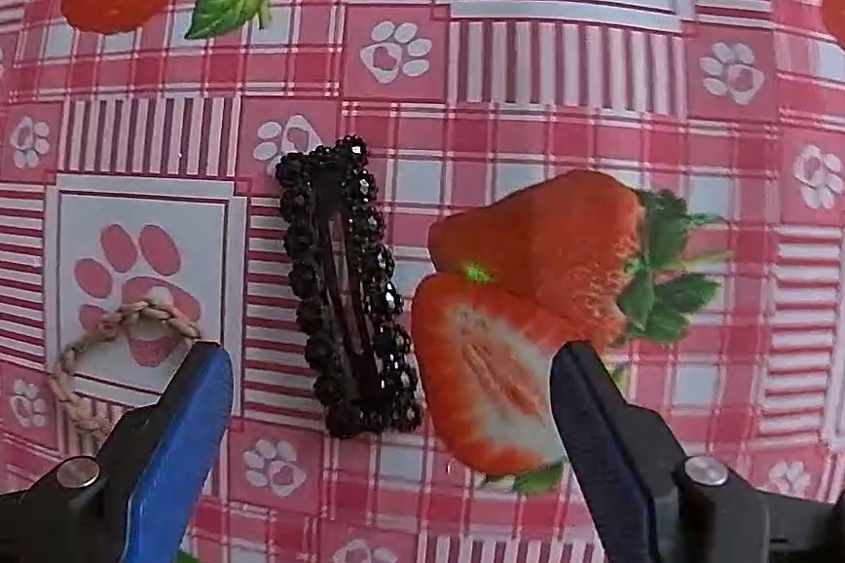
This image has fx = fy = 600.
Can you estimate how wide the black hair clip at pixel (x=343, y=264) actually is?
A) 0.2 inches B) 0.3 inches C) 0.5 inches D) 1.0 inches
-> D
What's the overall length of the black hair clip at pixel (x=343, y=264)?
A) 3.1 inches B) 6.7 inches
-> A
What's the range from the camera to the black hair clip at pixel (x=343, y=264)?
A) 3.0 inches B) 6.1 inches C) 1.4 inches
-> B
